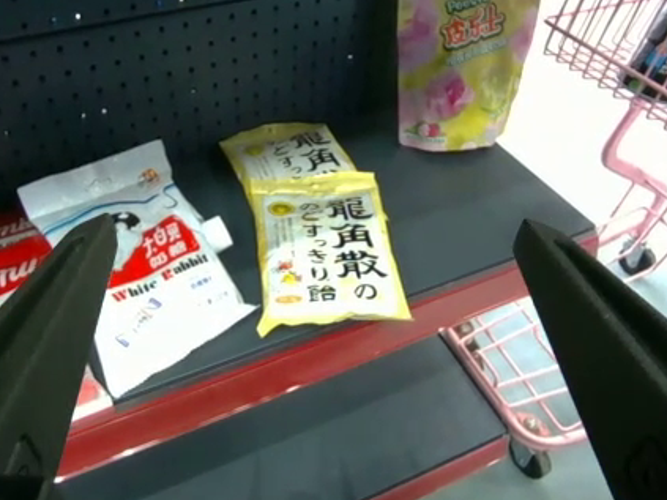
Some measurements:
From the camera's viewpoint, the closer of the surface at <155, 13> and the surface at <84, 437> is the surface at <84, 437>.
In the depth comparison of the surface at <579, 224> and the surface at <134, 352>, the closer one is the surface at <134, 352>.
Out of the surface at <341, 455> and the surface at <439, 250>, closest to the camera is the surface at <439, 250>.
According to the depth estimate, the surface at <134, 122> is 55 centimetres from the camera.
